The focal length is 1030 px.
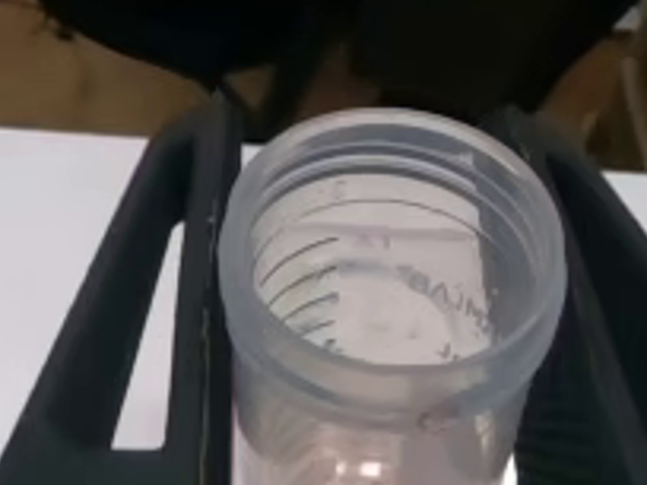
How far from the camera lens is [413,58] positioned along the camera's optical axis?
735 millimetres

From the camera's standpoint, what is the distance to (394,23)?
694mm

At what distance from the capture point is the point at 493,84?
819mm

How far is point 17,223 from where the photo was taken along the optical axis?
0.850ft

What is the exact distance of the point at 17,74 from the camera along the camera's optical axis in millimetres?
1462

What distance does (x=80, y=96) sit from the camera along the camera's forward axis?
1436mm

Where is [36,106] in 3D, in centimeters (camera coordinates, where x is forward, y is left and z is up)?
(141.3, 40.1, 19.1)

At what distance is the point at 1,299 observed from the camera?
242 millimetres

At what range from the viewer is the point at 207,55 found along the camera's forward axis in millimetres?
816

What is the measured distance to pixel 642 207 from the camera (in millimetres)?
278

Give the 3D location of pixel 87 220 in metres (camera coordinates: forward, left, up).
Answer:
(0.262, 0.061, 0.006)
